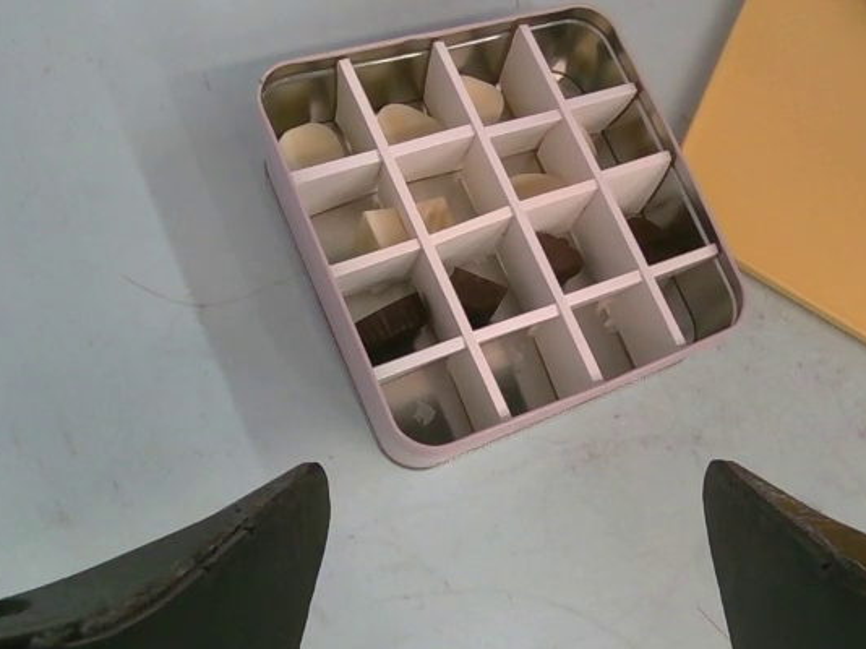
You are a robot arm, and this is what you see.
If the yellow tray at (852, 146) were slid sideways to the farther side edge of the photo, which edge would it reach, right or left?
left
Which way should the yellow tray at (852, 146) slide to get closer to the centre of the photo, left or right?
left
